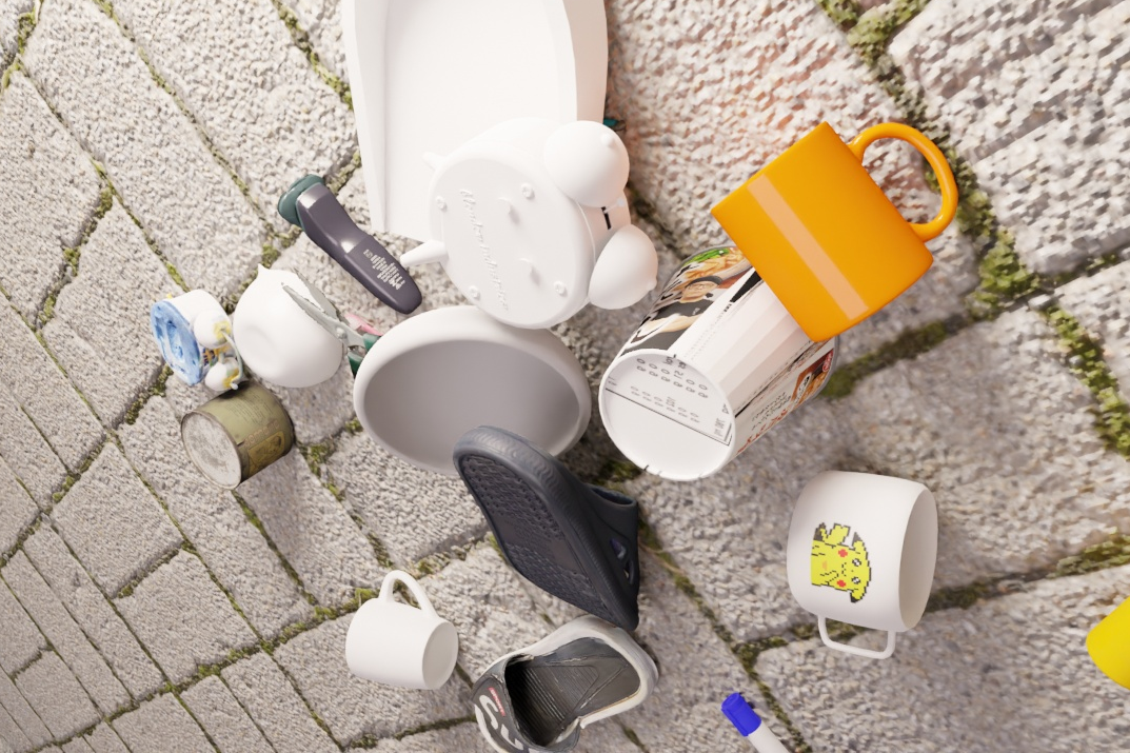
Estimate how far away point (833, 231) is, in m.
0.496
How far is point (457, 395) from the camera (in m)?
0.701
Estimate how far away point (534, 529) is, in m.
0.707
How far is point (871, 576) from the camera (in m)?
0.572
